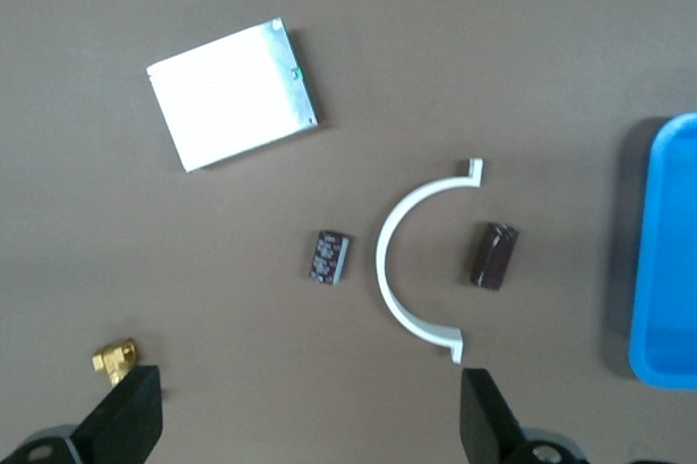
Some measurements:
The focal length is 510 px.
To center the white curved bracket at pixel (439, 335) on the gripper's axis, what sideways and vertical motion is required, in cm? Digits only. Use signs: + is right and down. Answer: (+10.4, +9.6)
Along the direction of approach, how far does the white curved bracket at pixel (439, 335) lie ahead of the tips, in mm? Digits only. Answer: 329
